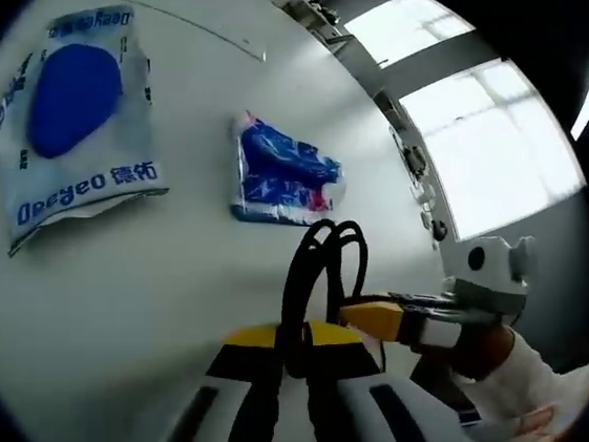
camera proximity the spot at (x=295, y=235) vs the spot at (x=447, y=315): the spot at (x=447, y=315)
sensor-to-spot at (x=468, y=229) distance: 1604 millimetres
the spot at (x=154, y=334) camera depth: 92 millimetres
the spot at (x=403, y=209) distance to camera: 624 millimetres
